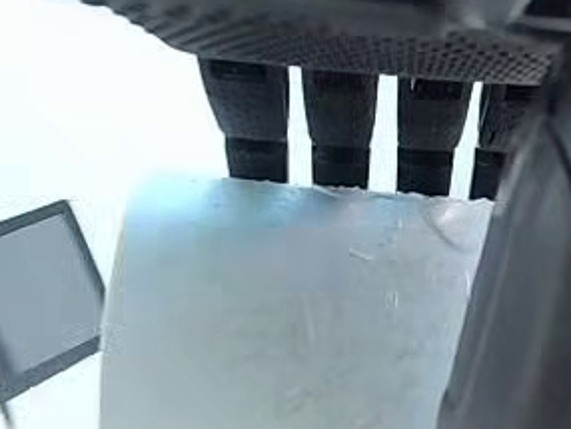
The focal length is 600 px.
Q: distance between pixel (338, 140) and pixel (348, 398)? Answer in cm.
About 5.5 centimeters.
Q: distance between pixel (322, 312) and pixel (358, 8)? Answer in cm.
About 6.4 centimeters.
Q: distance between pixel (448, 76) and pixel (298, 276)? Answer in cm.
About 4.9 centimeters.
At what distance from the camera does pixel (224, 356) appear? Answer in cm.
Roughly 11.2 centimeters.
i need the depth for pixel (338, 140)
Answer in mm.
I'd say 132 millimeters.
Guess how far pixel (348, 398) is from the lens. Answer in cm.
10.5 centimeters, roughly.
